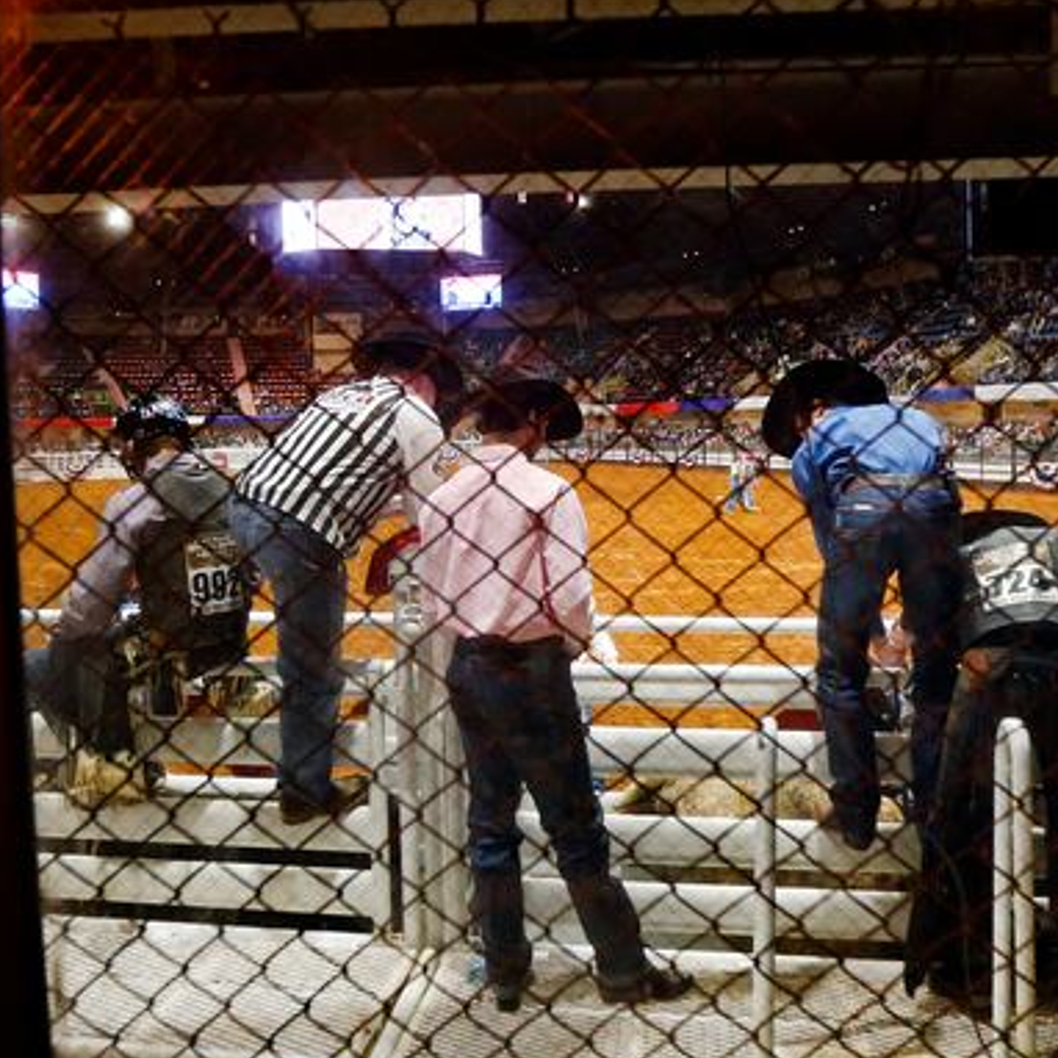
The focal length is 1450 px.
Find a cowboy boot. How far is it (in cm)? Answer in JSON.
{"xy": [502, 937], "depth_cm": 402.4}
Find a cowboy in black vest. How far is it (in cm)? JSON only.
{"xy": [1056, 699], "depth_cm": 408.7}
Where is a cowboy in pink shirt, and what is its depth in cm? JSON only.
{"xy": [524, 688], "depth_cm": 399.9}
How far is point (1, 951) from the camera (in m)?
2.298
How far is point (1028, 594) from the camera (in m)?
4.437
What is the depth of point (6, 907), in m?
2.295
